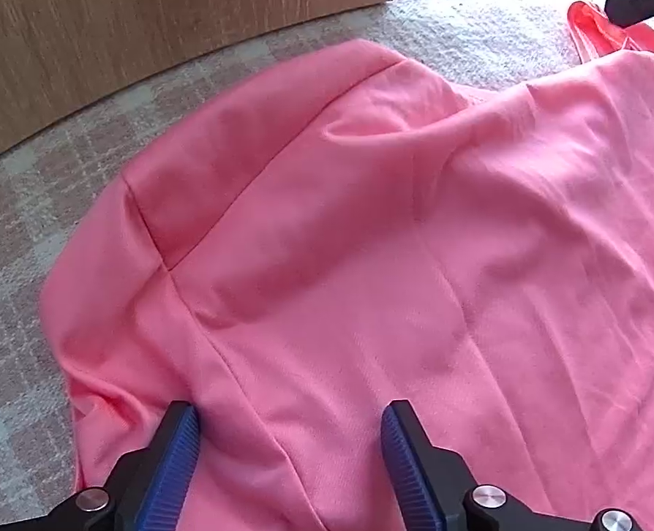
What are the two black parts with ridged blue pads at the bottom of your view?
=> They are the fingers of your gripper.
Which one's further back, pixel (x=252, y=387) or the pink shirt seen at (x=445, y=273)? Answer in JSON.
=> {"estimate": "pink shirt seen at (x=445, y=273)"}
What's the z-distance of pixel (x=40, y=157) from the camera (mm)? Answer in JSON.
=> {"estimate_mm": 164}
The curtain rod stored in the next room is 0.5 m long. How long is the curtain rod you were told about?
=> The curtain rod is 0.5 m long.
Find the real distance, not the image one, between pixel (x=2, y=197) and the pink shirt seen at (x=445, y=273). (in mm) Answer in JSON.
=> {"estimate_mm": 182}
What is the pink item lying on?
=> The pink item is lying on a greyish patterned cloth or carpet.
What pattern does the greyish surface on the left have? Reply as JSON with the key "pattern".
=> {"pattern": "plaid"}
